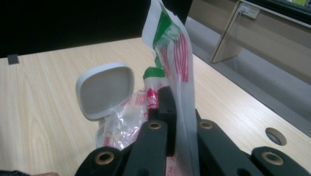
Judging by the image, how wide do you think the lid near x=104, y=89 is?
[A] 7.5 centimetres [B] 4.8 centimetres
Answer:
A
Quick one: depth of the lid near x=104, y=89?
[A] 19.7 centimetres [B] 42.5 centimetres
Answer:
A
